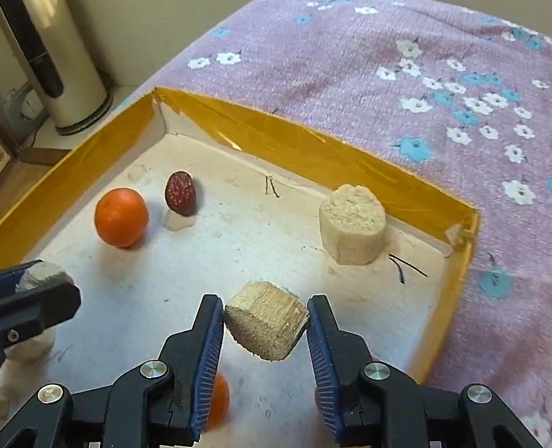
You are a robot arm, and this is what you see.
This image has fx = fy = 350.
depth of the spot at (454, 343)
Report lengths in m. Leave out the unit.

0.15

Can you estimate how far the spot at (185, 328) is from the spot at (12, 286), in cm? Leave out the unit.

9

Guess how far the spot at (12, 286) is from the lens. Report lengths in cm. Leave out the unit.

12

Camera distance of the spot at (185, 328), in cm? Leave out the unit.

17

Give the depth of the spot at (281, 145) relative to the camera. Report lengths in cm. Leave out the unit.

20

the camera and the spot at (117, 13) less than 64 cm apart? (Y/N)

N

